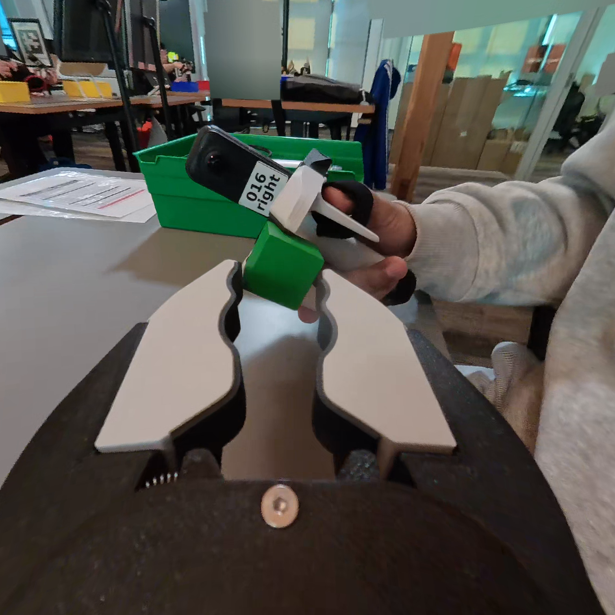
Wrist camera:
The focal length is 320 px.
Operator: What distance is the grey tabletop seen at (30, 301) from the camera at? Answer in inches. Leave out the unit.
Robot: 11.4
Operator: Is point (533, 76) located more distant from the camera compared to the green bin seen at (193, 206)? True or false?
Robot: true
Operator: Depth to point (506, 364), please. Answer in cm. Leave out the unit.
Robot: 35.0
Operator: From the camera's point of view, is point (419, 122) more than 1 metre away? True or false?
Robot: true
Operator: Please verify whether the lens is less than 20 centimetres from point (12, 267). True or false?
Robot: false
